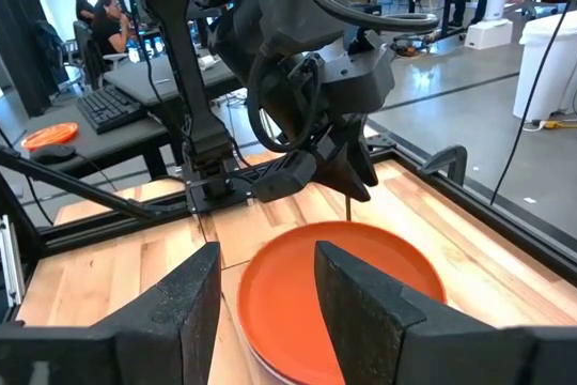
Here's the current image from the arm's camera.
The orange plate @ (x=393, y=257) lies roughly 32.0 cm from the fingertips.
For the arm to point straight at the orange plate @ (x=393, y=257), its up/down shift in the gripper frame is 14.2 cm down.
